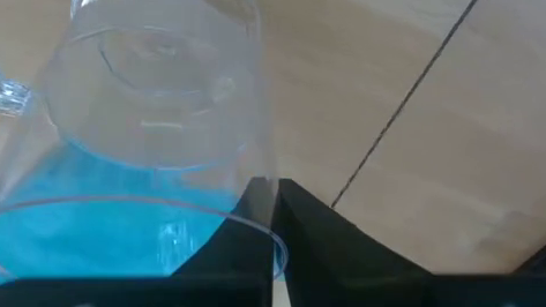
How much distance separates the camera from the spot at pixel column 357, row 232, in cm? 7.4 centimetres
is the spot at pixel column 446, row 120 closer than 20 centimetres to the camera nope
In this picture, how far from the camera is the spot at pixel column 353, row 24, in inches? 6.7 inches
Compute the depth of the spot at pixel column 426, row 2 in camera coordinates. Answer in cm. 17.0 centimetres
